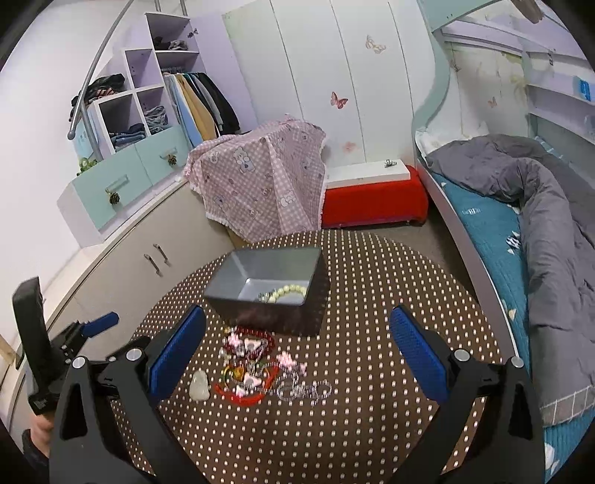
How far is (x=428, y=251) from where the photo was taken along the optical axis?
1218 millimetres

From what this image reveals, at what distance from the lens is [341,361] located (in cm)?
22.3

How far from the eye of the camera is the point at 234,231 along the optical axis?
123.6 cm

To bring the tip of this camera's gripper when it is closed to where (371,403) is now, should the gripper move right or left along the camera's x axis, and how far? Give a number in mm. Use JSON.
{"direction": "right", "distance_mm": 72}

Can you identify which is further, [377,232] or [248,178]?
[377,232]

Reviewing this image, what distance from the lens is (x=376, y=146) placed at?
1473 mm

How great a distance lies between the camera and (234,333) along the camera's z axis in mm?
288

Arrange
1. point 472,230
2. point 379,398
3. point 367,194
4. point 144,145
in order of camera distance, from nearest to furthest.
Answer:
1. point 379,398
2. point 472,230
3. point 144,145
4. point 367,194

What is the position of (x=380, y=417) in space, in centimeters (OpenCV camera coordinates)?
(7.9, 16.4, 15.8)

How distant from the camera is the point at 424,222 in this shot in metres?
1.42

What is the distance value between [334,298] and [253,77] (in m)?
1.64

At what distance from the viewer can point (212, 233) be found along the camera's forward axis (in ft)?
3.93

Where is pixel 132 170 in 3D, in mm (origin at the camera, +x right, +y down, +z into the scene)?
(-729, -321, 792)

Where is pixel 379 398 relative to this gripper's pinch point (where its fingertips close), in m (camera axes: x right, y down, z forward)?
(0.080, 0.115, 0.046)

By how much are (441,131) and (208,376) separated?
5.790ft

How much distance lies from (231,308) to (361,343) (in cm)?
16.0

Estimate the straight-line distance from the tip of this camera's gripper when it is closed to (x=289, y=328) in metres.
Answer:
0.14

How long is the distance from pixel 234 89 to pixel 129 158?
0.94m

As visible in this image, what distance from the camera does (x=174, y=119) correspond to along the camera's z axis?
1032 millimetres

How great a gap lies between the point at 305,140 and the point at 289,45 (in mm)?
745

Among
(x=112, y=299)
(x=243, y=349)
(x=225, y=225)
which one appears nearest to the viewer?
(x=243, y=349)

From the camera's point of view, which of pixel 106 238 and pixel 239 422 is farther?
pixel 106 238

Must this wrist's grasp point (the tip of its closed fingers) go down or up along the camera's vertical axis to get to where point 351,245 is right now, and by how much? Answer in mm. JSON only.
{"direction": "up", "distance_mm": 33}

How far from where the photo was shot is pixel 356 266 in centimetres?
33.3

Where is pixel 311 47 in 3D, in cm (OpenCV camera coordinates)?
(10.2, -129.8, 110.9)

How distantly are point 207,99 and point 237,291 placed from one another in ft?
4.50
